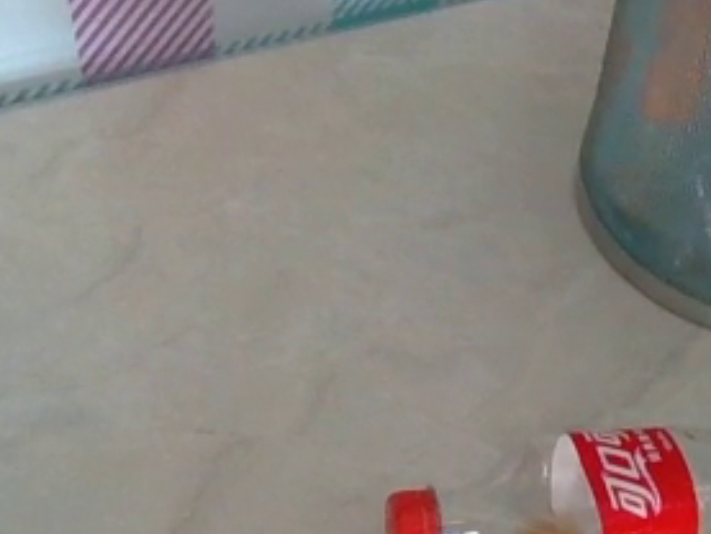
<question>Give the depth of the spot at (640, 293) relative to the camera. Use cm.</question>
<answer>56.3 centimetres</answer>
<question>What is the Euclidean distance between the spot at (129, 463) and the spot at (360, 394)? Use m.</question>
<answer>0.113 metres</answer>
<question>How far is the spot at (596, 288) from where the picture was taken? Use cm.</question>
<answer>56.4 centimetres</answer>
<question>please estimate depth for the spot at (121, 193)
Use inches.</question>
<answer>23.2 inches</answer>
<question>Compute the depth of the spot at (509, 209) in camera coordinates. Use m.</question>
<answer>0.602 metres</answer>
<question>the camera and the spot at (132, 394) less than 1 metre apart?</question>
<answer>Yes</answer>
